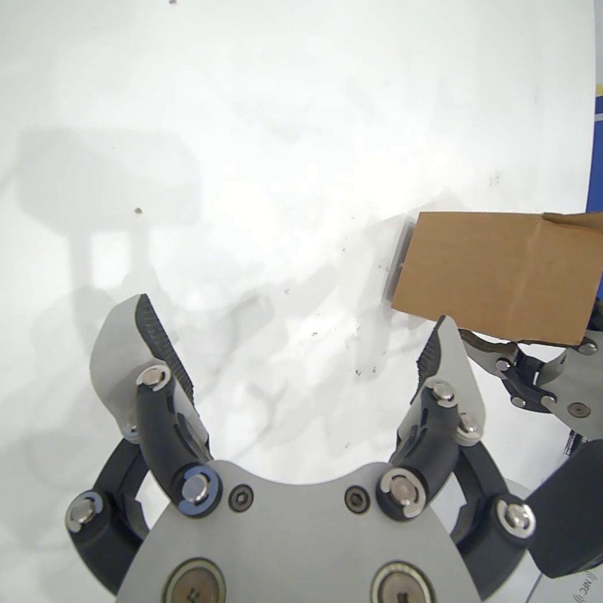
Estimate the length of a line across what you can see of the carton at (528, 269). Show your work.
Actual size ≈ 7.8 cm
Edge pixels: (528, 213), (529, 342)
Size in pixels = √((529 − 528)² + (342 − 213)²) = 129 px
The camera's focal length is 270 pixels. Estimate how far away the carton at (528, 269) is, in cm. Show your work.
Distance from the camera = focal length × actual size / size in pixels = 270 × 7.8 / 129 = 16.3 cm
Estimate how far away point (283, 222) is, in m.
0.164
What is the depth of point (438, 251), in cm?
19.6
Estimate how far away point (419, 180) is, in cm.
22.1
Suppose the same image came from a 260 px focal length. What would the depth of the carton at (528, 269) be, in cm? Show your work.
Distance from the camera = focal length × actual size / size in pixels = 260 × 7.8 / 129 = 15.7 cm
